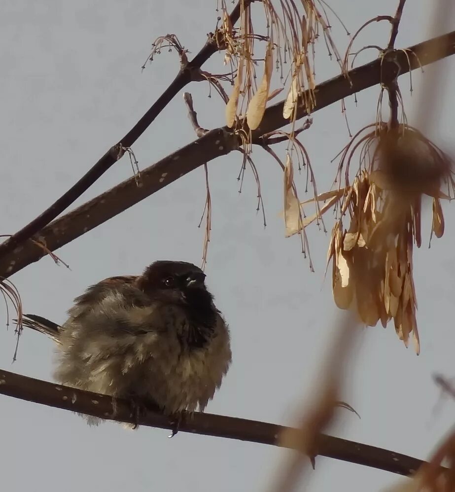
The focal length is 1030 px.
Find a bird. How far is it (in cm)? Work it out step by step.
Location: (144, 340)
Edge pixels: (22, 324), (229, 343)
Size in the image = √((229 − 22)² + (343 − 324)²) = 208 px
Physical size ≈ 9.5 cm
Depth = focal length × physical size / size in the image = 1030 × 9.5 / 208 = 47.0 cm
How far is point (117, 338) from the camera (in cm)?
45.9
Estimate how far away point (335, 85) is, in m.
0.350
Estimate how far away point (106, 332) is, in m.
0.463
